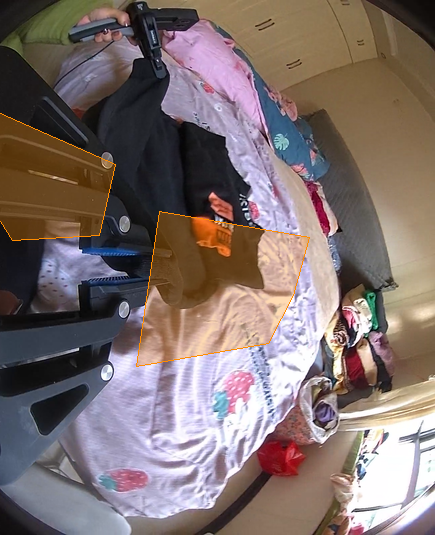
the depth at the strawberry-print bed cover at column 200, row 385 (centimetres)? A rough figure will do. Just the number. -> 28
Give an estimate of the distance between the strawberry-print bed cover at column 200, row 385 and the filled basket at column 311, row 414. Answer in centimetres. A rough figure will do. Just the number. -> 127
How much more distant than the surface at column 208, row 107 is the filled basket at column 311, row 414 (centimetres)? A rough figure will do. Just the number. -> 47
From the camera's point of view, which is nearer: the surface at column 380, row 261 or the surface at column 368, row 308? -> surface at column 368, row 308
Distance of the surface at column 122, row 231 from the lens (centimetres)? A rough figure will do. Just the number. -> 7
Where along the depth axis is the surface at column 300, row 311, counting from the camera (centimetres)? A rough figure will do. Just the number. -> 65
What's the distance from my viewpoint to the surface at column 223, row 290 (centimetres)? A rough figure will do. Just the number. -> 36
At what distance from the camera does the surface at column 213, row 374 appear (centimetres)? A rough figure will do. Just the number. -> 30
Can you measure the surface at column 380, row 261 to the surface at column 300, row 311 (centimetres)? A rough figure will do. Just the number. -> 168
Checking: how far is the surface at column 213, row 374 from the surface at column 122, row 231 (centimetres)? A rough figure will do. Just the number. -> 29
